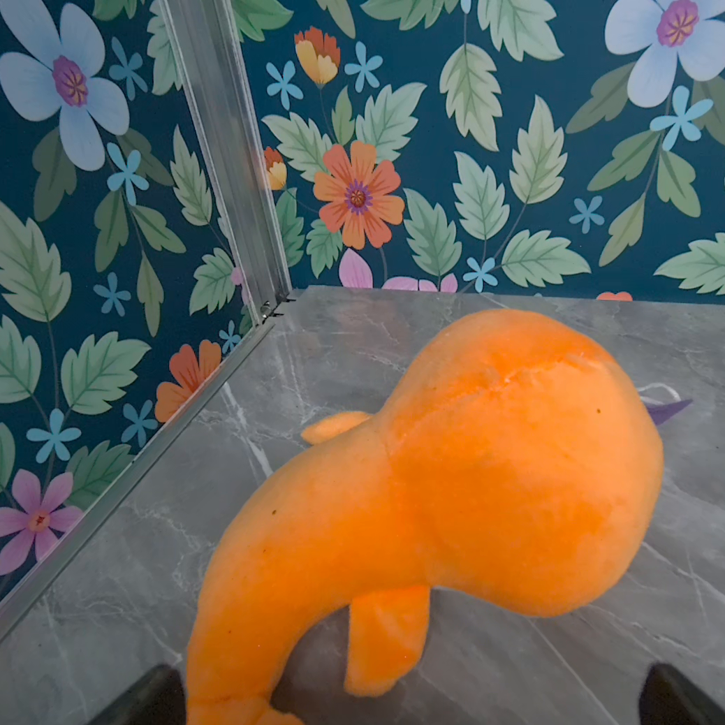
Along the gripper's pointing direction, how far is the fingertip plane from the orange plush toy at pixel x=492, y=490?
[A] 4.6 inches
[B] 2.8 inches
B
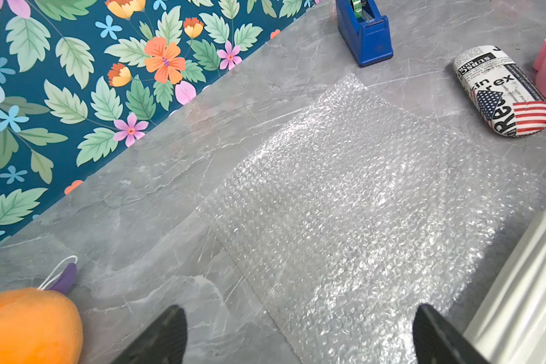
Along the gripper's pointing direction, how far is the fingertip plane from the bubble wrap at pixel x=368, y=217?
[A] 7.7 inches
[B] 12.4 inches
A
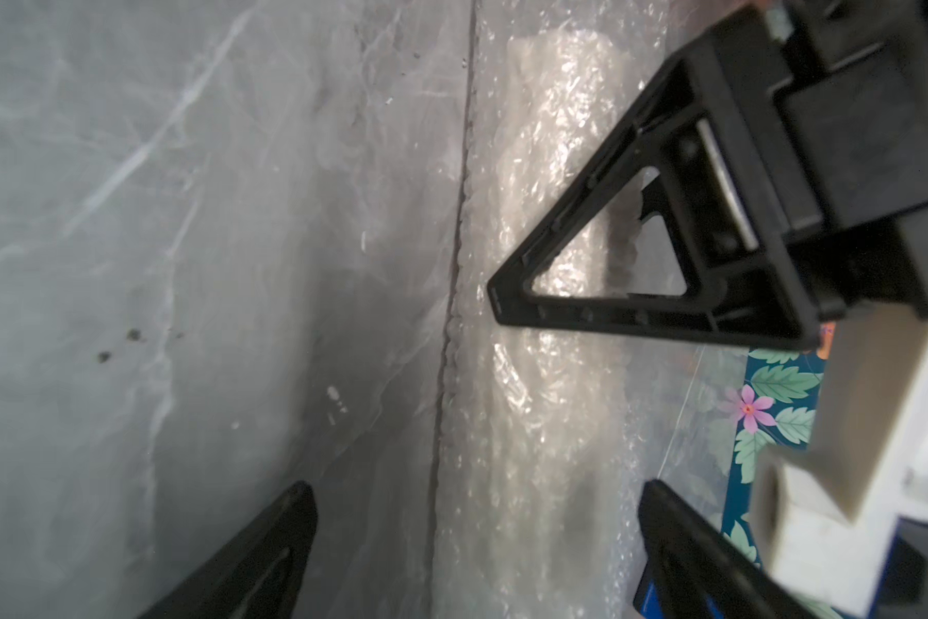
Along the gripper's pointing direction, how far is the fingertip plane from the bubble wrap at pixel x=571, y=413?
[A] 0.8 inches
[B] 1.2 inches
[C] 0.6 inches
B
